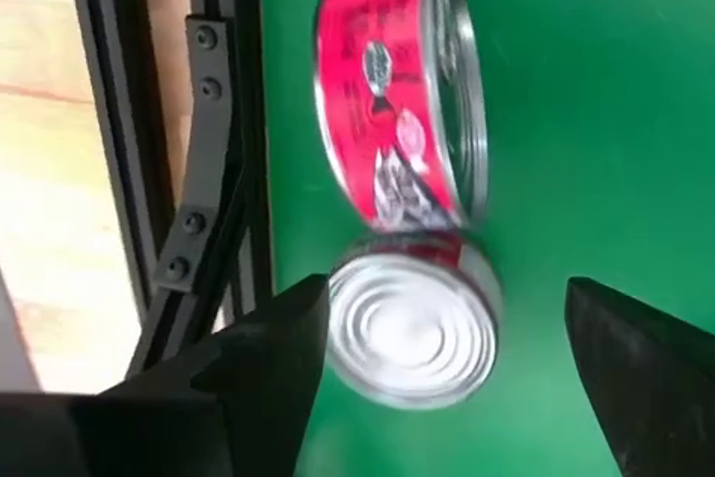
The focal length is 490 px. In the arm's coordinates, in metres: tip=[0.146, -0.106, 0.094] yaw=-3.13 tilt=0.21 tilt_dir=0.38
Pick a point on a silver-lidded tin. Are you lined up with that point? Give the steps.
Silver-lidded tin: pixel (415, 287)
Going straight down, the gripper lands at: (445, 234)
Error right in the picture ≈ -0.016 m
Error up in the picture ≈ -0.052 m
Picture right, in the arm's axes = (cos(yaw), sin(yaw)) = (cos(-3.13), sin(-3.13)) = (-1.000, -0.012)
Picture up, in the arm's axes = (-sin(yaw), cos(yaw)) = (0.012, -1.000)
Move = error right × picture right + error up × picture up = -0.016 × (-1.000, -0.012) + (-0.052) × (0.012, -1.000) = (0.015, 0.052) m
Goal = tip + move = (0.146, -0.106) + (0.015, 0.052) = (0.161, -0.054) m
Distance to move = √(0.015² + 0.052²) = 0.054 m
Lined up (within 0.02 m)? 0.054 ≥ 0.02, so no
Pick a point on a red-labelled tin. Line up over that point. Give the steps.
Red-labelled tin: pixel (398, 86)
Going straight down, the gripper lands at: (445, 234)
Error right in the picture ≈ -0.013 m
Error up in the picture ≈ 0.041 m
Picture right, in the arm's axes = (cos(yaw), sin(yaw)) = (cos(-3.13), sin(-3.13)) = (-1.000, -0.012)
Picture up, in the arm's axes = (-sin(yaw), cos(yaw)) = (0.012, -1.000)
Move = error right × picture right + error up × picture up = -0.013 × (-1.000, -0.012) + 0.041 × (0.012, -1.000) = (0.013, -0.041) m
Goal = tip + move = (0.146, -0.106) + (0.013, -0.041) = (0.159, -0.147) m
Distance to move = √(0.013² + (-0.041)²) = 0.043 m
Lined up already (within 0.02 m)? 0.043 ≥ 0.02, so no
